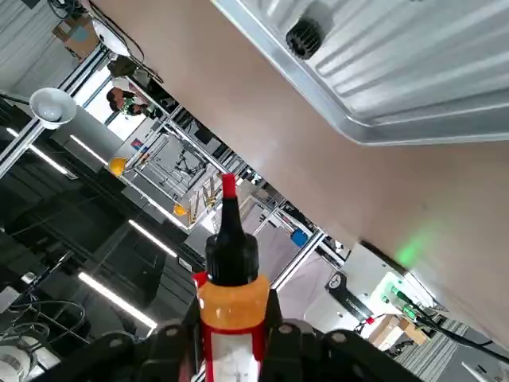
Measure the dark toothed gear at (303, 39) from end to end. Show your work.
Actual size ≈ 2.3 cm
Edge pixels: (292, 51), (318, 24)
Apparent size = √((318 - 292)² + (51 - 24)²) = 37 px
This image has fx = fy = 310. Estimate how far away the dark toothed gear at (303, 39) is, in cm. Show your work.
Depth = focal length × actual size / apparent size = 310 × 2.3 / 37 = 19.3 cm
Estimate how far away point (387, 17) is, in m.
0.14
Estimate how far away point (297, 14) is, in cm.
19.3
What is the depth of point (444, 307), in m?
0.70
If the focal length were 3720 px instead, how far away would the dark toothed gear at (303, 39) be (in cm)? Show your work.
Depth = focal length × actual size / apparent size = 3720 × 2.3 / 37 = 231.2 cm
